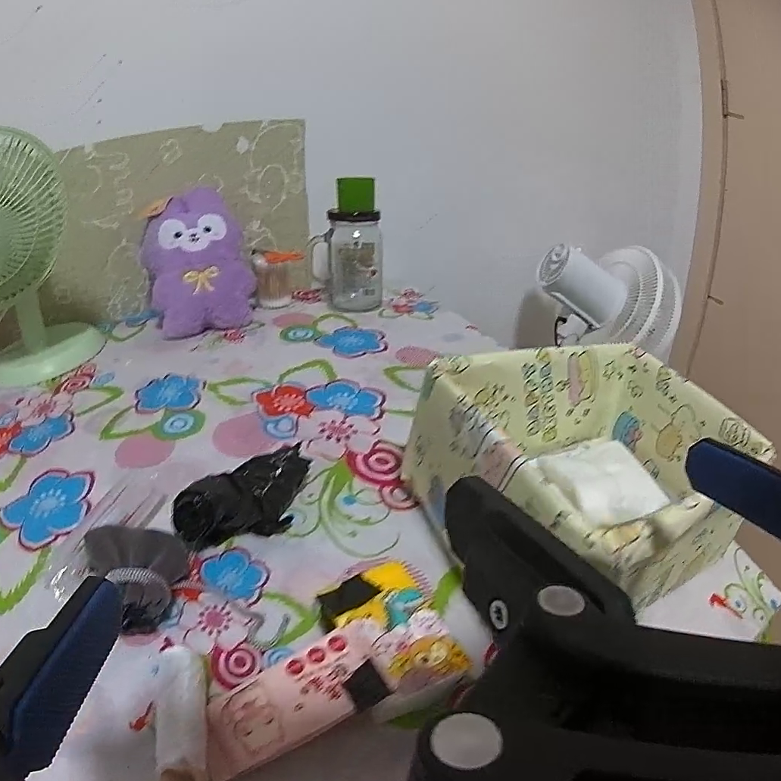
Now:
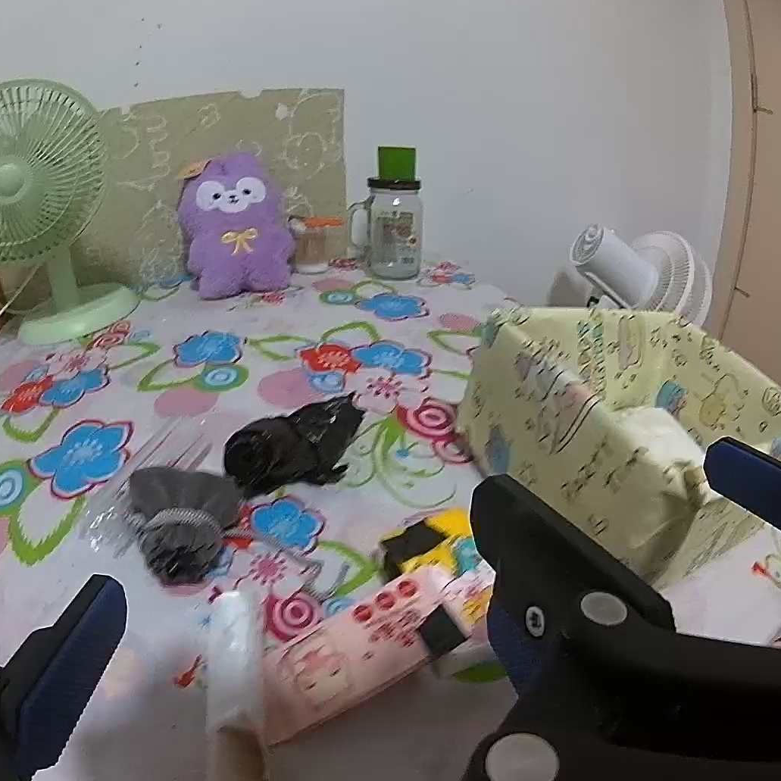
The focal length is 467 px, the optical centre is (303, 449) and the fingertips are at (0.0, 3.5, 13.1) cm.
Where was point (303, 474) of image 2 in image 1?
[249, 526]
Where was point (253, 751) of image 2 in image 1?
out of view
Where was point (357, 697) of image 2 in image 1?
[290, 744]
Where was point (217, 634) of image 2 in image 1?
[164, 684]
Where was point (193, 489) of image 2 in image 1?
[141, 549]
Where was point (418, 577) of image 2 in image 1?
[349, 632]
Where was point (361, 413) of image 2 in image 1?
[308, 463]
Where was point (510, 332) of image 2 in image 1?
[446, 386]
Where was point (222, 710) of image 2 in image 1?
[167, 754]
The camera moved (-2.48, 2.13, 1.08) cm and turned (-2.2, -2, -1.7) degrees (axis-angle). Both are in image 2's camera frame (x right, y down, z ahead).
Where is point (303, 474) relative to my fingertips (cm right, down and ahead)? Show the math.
Same point in image 1: (249, 526)
Lens distortion: small
Corrected for the turn = (249, 526) rotated by (2.2, 2, 1.7) degrees = (264, 506)
Disparity in x = 264 − 303 = -39 px
Pixels from centre = 264 − 303 = -39 px
Depth = (focal length × move right − pixels from centre × move ahead) ÷ disparity = (467 × (-2.48) − (-39) × 1.08) ÷ (-39) = (-1158.16 − (-42.12)) ÷ (-39) = -1116.04 ÷ (-39) = 28.6 cm
Right of the camera = (x − centre x) × depth ÷ focal length = (303 − 303) × 28.6 ÷ 467 = 0.0 cm
Down from the camera = (y − centre y) × depth ÷ focal length = (474 − 449) × 28.6 ÷ 467 = 1.5 cm
Offset = (right, down, depth) − fingertips = (0.0, 1.5, 28.6) − (0.0, 3.5, 13.1) = (0.0, -2.0, 15.5) cm
Between the fingers? no
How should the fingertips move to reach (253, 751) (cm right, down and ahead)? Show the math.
Same point in image 1: out of view, so can't triangulate
Depth by eye ≈ 13.8 cm
Right of the camera ≈ -1.8 cm
Down from the camera ≈ 10.5 cm
Offset = (right, down, depth) − fingertips = (-1.8, 10.5, 13.8) − (0.0, 3.5, 13.1) = (-1.8, 7.0, 0.7) cm
Between the fingers? no
